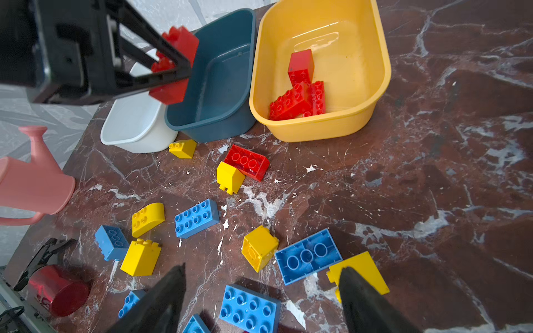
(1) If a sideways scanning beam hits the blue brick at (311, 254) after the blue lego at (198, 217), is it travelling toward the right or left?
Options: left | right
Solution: right
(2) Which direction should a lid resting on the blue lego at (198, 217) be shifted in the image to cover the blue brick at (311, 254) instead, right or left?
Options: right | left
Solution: right
